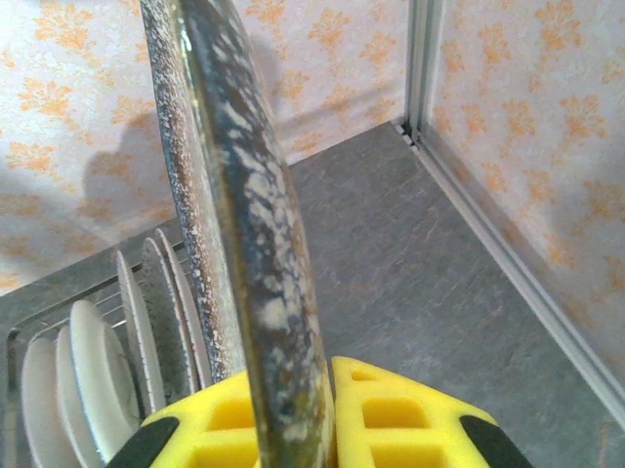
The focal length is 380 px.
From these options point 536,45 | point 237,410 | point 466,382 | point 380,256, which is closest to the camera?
point 237,410

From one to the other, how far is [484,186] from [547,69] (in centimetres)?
24.4

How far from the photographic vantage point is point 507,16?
0.41 m

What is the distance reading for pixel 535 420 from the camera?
1.489 ft

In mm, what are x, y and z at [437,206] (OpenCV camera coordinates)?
(194, -39, 609)

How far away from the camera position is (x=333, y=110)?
2.088 feet

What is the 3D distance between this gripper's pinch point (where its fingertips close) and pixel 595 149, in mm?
421

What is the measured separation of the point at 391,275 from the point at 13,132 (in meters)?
0.52

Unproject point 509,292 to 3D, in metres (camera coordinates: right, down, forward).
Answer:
(0.269, 0.085, 0.529)

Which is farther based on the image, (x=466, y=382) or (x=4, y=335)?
(x=4, y=335)

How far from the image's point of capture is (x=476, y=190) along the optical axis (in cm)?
62.9

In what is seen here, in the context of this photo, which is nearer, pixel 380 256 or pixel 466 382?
pixel 466 382

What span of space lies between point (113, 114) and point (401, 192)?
0.44 m

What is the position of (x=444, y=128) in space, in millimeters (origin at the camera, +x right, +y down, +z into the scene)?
(222, -177, 657)

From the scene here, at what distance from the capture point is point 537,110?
0.43 metres

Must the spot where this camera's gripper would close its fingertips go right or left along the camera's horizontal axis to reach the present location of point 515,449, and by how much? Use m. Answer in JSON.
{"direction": "right", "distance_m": 0.029}

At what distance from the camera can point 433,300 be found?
0.54 metres

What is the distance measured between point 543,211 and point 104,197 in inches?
25.10

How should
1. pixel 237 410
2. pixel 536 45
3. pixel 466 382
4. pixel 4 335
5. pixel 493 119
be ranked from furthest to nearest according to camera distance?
pixel 4 335, pixel 493 119, pixel 466 382, pixel 536 45, pixel 237 410

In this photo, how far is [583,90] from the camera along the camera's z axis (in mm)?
367

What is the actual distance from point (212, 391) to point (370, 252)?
1.734 ft

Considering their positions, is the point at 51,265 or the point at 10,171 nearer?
the point at 10,171

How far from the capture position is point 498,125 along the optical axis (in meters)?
0.51

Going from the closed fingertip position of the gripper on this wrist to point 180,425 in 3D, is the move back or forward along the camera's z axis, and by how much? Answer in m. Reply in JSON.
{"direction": "back", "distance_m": 0.032}

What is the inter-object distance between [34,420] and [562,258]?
64.2 cm

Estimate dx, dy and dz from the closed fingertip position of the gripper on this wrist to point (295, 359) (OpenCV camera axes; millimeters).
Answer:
(-3, -20, -47)

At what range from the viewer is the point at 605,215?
0.41 metres
